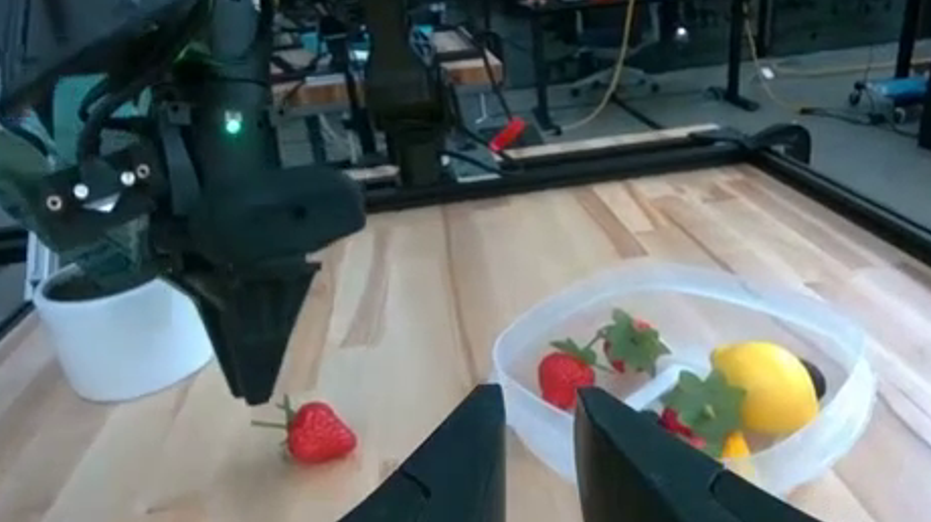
Query: Which is nearer the gripper, the yellow lemon at (759, 365) or the white pot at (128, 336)?
Result: the yellow lemon
Query: How far across, left or right, is the red strawberry at (561, 371) from the jaws in centimetres?
Result: 2.6 cm to the right
Query: how far in front of the tool tip is the red strawberry at (561, 371), along the approach
[centimetres]
Result: 23.3 cm
